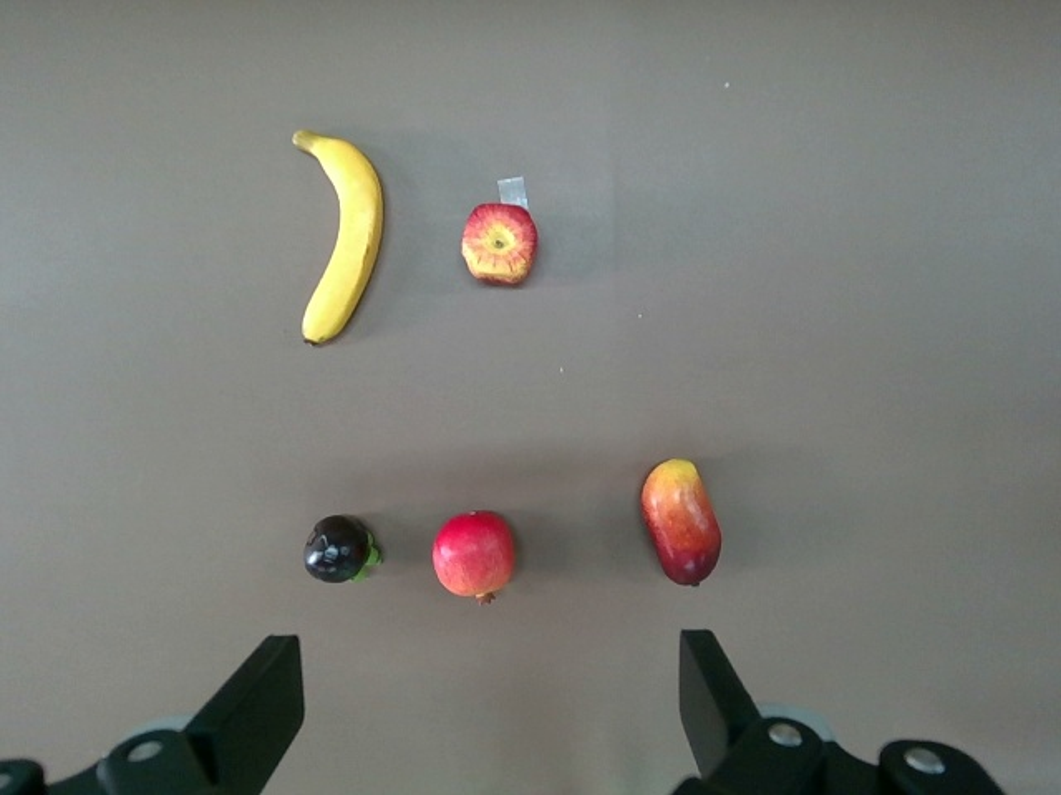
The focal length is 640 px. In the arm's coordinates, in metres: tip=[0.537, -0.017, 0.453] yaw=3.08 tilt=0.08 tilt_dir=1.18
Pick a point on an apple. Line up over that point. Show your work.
Apple: at (499, 244)
Where the gripper would land: (537, 392)
Offset right in the picture ≈ -0.027 m
Offset up in the picture ≈ 0.135 m
Picture right, in the arm's axes = (cos(yaw), sin(yaw)) = (cos(3.08), sin(3.08)) = (-0.998, 0.062)
Picture up, in the arm's axes = (-sin(yaw), cos(yaw)) = (-0.062, -0.998)
Move = offset right × picture right + offset up × picture up = -0.027 × (-0.998, 0.062) + 0.135 × (-0.062, -0.998) = (0.019, -0.136) m
Goal = tip + move = (0.537, -0.017) + (0.019, -0.136) = (0.556, -0.153) m
Distance to move = √(0.019² + (-0.136)²) = 0.137 m
Lined up before moving (within 0.02 m)? 0.137 ≥ 0.02, so no
